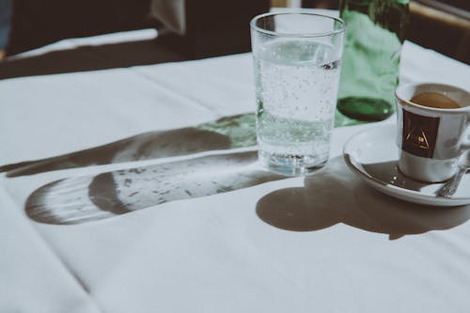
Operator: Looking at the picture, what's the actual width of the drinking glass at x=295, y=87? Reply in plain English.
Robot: Looks like 60 millimeters.
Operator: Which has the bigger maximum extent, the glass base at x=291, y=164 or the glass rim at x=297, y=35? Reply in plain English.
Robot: Larger one: the glass rim.
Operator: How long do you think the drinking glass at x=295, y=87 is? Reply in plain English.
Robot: Approximately 120 millimeters.
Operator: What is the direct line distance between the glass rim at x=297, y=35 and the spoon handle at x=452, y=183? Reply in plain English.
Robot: Roughly 153 millimeters in a straight line.
